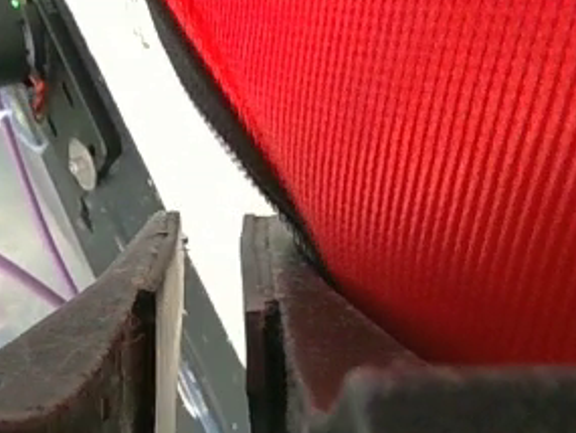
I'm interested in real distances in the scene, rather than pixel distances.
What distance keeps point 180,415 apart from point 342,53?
372 mm

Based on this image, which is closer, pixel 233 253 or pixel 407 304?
pixel 407 304

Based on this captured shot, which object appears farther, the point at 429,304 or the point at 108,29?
the point at 108,29

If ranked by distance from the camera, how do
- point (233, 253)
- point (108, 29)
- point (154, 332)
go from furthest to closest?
point (108, 29)
point (233, 253)
point (154, 332)

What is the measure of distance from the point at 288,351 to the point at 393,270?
2.6 centimetres

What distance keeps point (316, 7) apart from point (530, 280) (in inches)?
1.70

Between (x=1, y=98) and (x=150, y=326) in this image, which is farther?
(x=1, y=98)

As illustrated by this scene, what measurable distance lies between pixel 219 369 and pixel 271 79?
29.7 centimetres

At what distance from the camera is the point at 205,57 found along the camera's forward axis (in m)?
0.13

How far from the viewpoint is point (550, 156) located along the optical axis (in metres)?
0.08

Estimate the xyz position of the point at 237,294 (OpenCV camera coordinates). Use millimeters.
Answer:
(-22, 33, 352)

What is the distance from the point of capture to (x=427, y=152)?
94 mm

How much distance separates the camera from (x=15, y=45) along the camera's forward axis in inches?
16.36

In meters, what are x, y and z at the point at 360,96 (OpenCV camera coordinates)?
(0.009, -0.015, 0.100)

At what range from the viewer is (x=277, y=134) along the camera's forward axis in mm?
117

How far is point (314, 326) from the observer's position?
0.09 m

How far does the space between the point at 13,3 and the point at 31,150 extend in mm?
121

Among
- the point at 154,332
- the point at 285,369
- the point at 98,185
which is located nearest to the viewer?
the point at 285,369

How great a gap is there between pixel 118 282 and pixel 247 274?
0.057 feet

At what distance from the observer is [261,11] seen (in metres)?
0.11

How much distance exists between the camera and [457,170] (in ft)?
0.30

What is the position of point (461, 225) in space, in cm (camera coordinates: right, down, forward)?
(2.0, 0.1, 9.3)

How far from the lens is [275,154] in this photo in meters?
0.12
